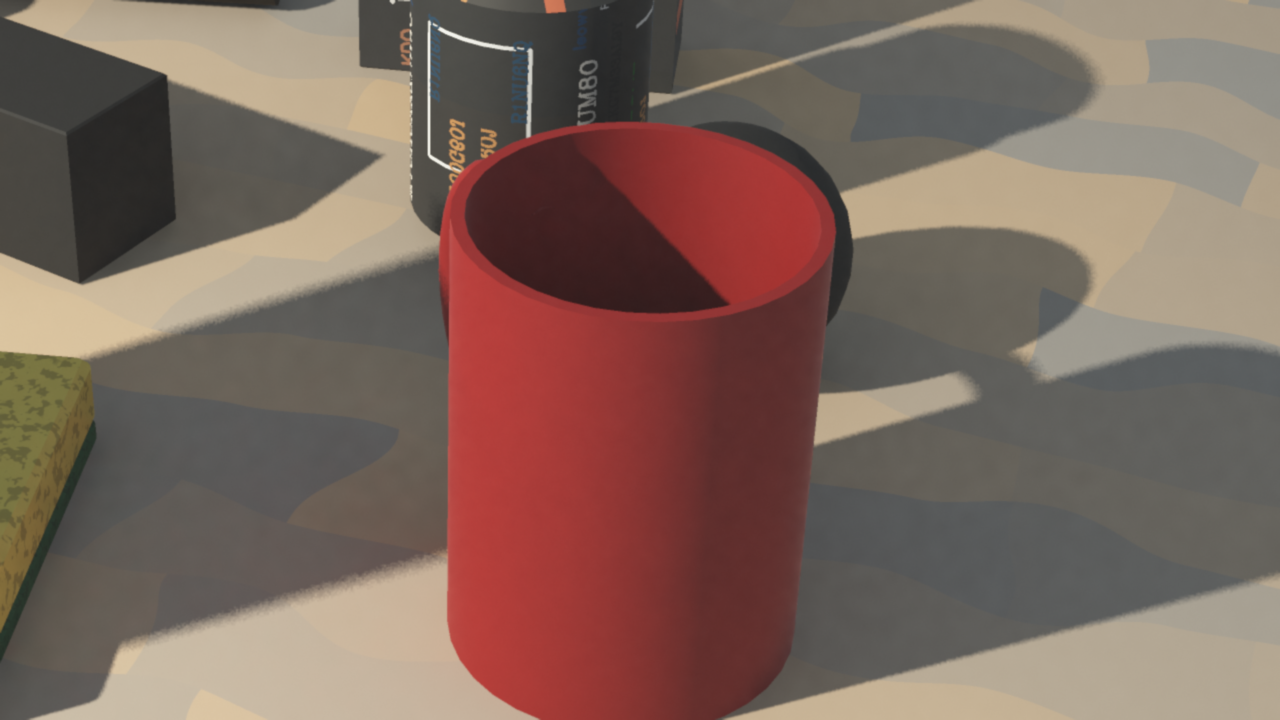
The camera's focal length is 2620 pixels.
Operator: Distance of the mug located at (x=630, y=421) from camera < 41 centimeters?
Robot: No
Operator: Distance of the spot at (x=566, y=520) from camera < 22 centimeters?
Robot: No
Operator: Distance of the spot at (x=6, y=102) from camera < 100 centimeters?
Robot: Yes
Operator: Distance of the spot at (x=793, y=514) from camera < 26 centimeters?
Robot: No
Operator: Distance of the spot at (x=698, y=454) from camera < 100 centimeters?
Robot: Yes
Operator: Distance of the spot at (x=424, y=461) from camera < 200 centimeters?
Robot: Yes
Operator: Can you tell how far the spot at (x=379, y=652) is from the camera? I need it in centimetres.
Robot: 59.7
